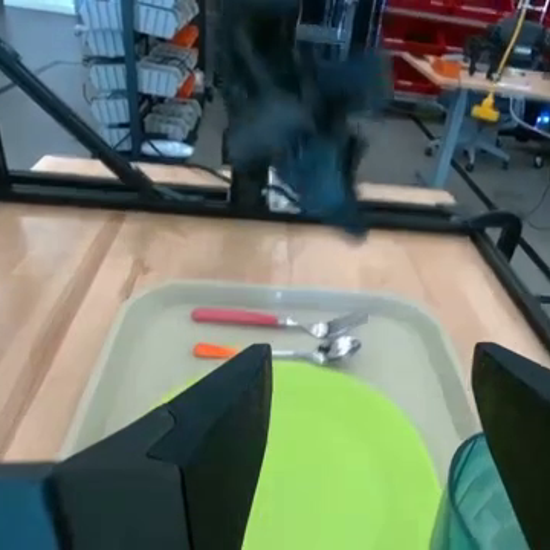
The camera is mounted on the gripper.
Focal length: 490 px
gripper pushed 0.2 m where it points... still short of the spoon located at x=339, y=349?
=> yes
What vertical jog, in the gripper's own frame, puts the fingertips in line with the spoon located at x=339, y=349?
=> down by 0.200 m
